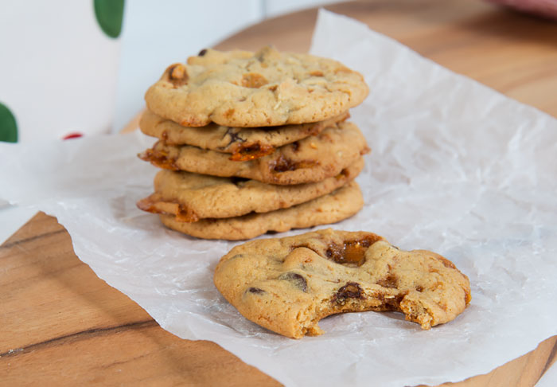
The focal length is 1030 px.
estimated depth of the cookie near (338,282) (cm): 31.7
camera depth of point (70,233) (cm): 35.2
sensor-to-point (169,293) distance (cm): 32.9
